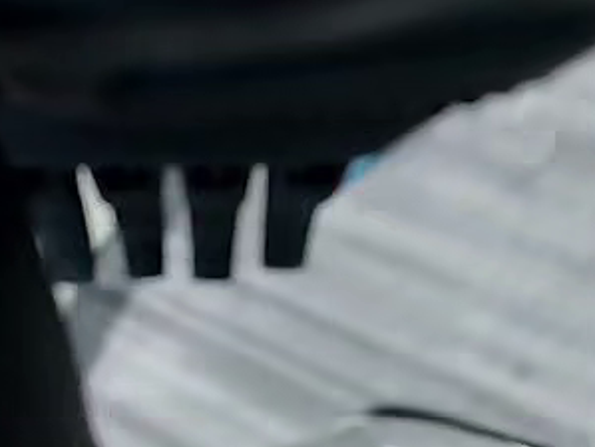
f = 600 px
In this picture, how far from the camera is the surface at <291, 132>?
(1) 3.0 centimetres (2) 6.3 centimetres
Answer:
2
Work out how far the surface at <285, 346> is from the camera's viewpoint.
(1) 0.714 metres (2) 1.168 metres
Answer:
1
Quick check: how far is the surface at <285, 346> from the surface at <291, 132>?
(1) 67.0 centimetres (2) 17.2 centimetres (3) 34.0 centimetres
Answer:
1
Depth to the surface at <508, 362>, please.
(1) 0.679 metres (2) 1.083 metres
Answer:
1
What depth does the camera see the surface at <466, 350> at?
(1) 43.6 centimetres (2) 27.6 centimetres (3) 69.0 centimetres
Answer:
3
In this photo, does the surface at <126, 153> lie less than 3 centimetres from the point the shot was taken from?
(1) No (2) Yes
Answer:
1
